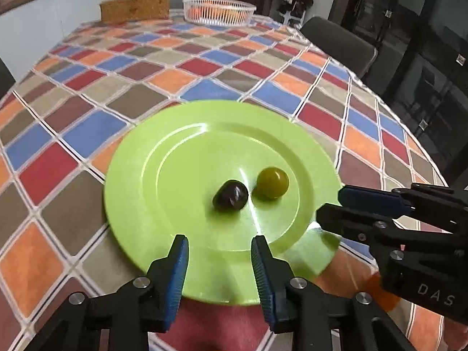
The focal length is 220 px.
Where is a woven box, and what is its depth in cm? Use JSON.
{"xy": [134, 10], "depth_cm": 55.6}
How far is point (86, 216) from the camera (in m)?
0.169
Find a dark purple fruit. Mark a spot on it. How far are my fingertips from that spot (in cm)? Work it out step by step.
Where the fingertips would meet: pixel (219, 243), depth ≈ 13.1 cm
Dark purple fruit: pixel (230, 195), depth ≈ 17.5 cm
Ahead = object depth - fingertip depth = 17.5 - 13.1 = 4.4 cm
Right of the fingertips ≈ 0.9 cm
Down from the fingertips ≈ -2.7 cm
Straight-line distance = √(ahead² + right² + down²) = √(4.4² + 0.9² + (-2.7)²) = 5.2 cm
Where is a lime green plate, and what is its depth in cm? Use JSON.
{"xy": [164, 156], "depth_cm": 21.0}
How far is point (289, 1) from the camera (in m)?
1.356
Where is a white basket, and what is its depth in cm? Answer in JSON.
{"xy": [219, 10], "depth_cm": 56.7}
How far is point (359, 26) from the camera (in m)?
1.142
